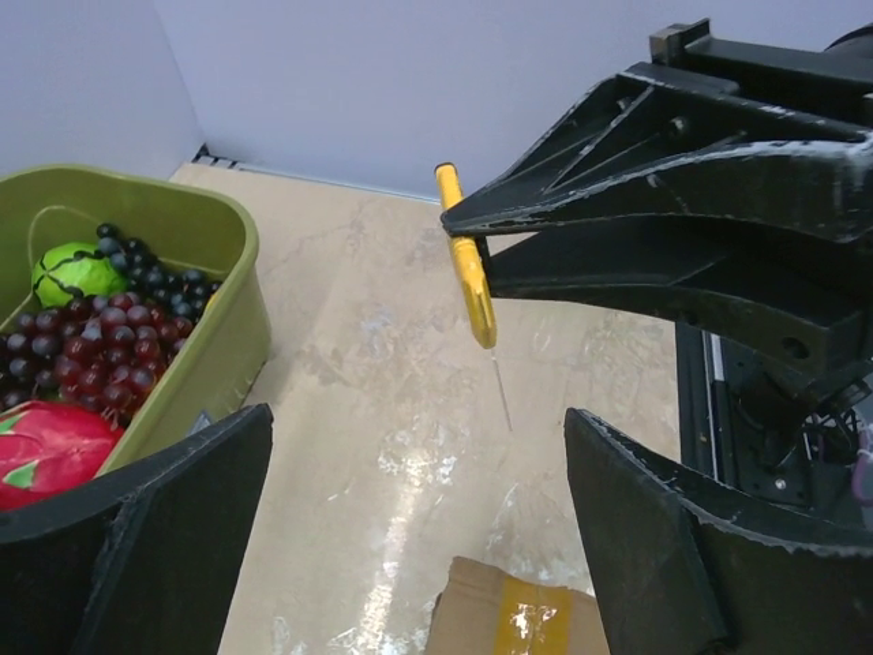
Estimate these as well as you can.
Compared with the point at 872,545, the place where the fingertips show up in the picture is higher.
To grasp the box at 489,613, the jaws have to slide right.
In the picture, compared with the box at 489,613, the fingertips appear higher.
